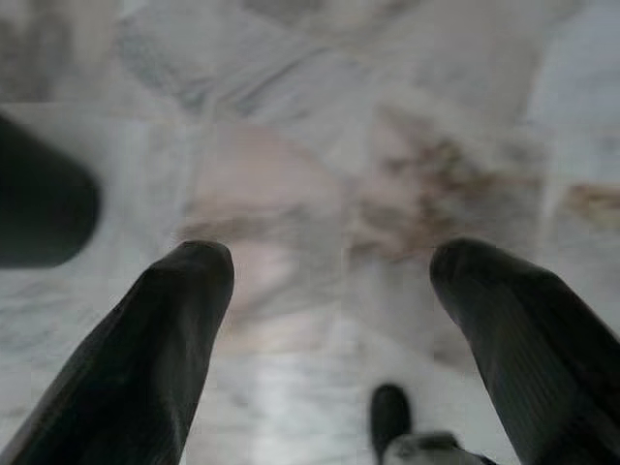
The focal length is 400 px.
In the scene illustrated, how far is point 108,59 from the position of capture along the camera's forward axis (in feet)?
2.81

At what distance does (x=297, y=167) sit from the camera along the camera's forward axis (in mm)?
769

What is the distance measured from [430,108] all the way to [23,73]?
894mm

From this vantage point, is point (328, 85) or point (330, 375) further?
point (328, 85)

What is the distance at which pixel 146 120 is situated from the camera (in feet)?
2.71

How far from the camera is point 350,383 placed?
661 millimetres

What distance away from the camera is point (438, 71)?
814 millimetres

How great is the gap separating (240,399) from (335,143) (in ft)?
1.66

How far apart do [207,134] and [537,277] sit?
0.80 m

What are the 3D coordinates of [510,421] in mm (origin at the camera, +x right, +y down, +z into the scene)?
(36, 35, 72)

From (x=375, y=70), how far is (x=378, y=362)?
1.902 ft

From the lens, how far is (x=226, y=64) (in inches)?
32.63

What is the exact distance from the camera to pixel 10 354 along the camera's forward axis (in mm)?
783

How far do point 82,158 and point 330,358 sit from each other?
25.98 inches

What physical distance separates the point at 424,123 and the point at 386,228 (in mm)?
244

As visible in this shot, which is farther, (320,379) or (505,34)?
(505,34)

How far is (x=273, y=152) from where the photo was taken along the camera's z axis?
30.80 inches

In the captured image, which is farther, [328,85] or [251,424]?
[328,85]

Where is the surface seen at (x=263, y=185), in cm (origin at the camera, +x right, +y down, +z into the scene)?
(-10.0, -8.8, 76.2)

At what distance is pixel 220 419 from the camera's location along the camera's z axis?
67.6 cm

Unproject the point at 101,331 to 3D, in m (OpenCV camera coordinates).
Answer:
(-0.034, 0.016, 0.062)
